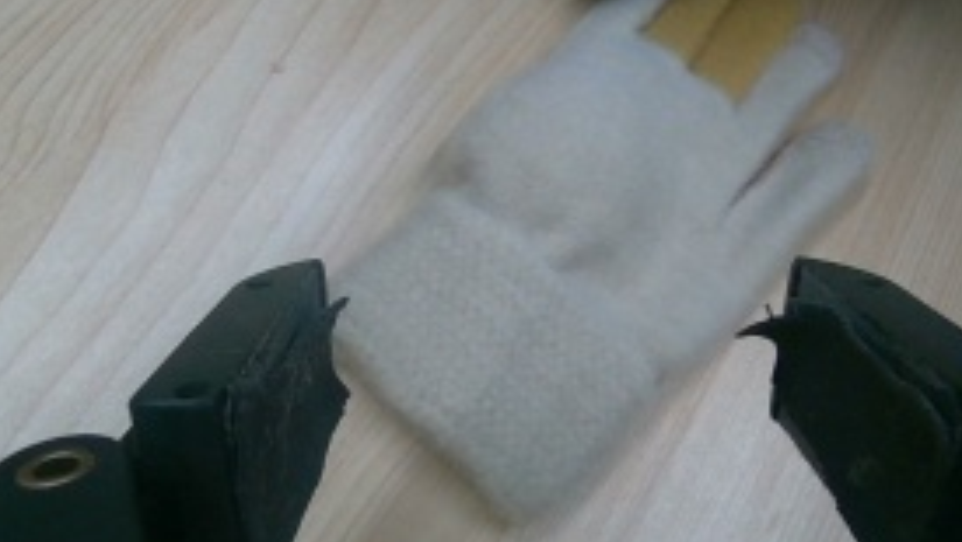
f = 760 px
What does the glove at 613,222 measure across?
About 9.0 cm.
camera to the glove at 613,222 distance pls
About 19.4 cm.
